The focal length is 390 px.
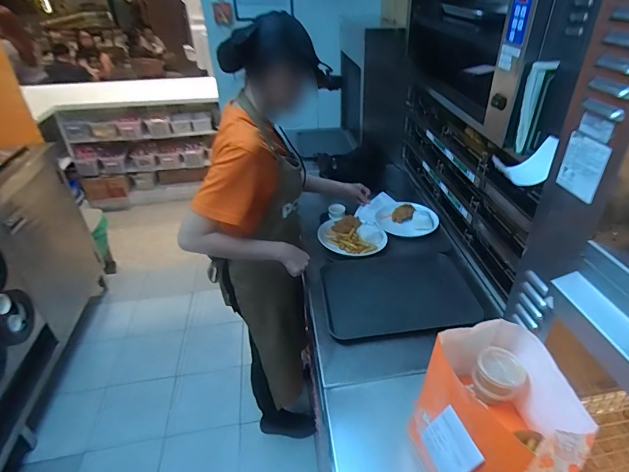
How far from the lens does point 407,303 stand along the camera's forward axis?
1066 millimetres

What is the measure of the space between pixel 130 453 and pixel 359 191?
1303 millimetres

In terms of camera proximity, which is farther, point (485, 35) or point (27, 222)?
point (27, 222)

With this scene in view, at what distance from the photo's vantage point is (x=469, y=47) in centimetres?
137.5

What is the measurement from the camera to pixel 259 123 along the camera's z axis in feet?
3.27

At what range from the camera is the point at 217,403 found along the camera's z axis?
5.539 feet

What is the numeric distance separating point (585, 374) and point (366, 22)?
1.86m

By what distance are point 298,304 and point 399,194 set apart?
64.7cm

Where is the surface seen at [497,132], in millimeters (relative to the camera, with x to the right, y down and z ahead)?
(418, -236, 853)

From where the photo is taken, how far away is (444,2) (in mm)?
1307

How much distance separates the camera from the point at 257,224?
1.04 m

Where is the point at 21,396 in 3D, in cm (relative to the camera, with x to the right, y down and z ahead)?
(-101.7, 56.2, 147.6)

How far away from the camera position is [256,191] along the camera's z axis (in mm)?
973

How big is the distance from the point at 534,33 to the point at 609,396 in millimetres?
699

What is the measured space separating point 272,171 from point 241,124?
0.13 meters

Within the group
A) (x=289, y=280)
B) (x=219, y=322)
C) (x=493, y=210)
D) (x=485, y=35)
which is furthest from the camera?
(x=219, y=322)

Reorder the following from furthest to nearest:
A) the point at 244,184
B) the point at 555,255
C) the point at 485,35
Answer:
the point at 485,35
the point at 244,184
the point at 555,255

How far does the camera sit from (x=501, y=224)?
1008 mm

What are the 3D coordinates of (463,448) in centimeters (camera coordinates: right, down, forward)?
(20.5, 29.2, 52.0)

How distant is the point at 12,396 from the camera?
1.44 m

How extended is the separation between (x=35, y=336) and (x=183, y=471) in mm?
740

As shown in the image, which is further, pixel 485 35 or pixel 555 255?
pixel 485 35
